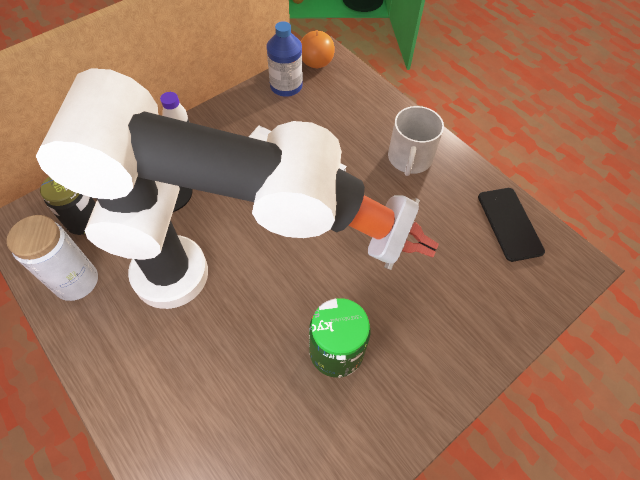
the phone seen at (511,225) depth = 86 centimetres.
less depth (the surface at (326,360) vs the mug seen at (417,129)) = The surface at (326,360).
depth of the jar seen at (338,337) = 64 centimetres.
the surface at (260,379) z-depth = 73 centimetres.
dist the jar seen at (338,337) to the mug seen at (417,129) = 49 centimetres.
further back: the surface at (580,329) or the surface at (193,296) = The surface at (580,329).
